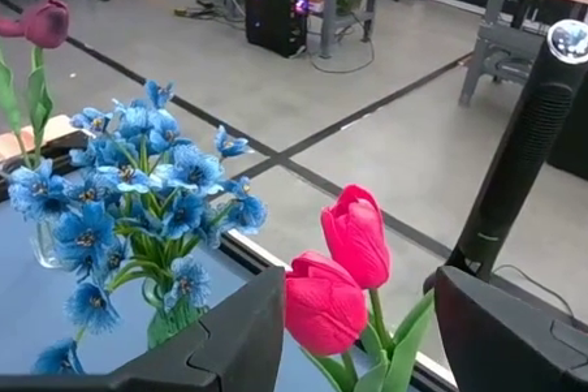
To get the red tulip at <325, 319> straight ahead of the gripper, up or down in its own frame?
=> For pointing at the red tulip at <325, 319>, the required vertical shift in the gripper frame is down.
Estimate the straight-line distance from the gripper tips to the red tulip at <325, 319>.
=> The red tulip at <325, 319> is located 5.0 cm from the end effector's fingertips.
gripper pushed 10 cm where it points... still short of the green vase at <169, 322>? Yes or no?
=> yes
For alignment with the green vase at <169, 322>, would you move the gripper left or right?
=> Relative to the gripper, the green vase at <169, 322> is on the left.
